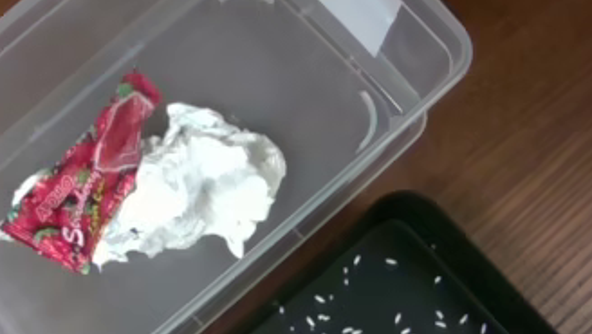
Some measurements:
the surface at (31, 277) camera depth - 0.364 m.
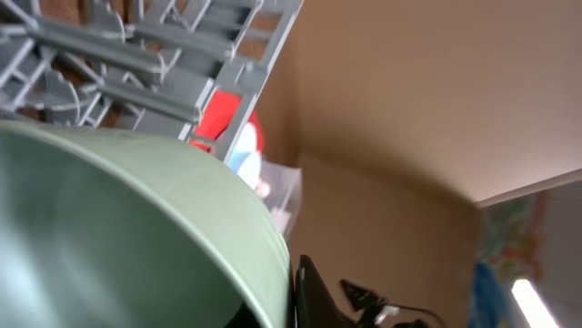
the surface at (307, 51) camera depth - 0.686 m.
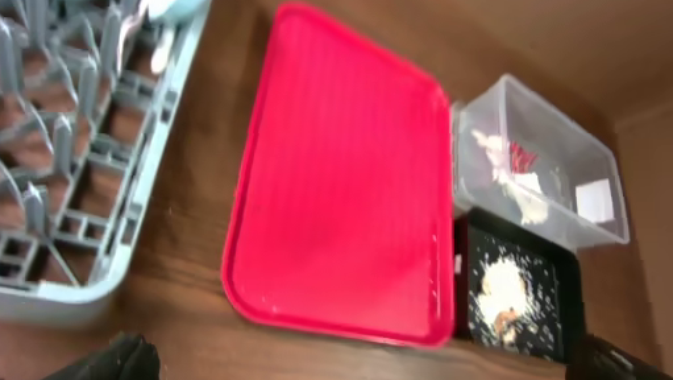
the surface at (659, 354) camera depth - 0.799 m.
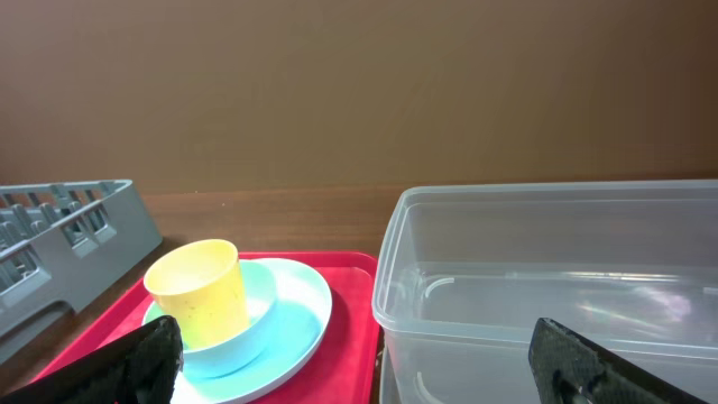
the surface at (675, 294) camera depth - 0.327 m.
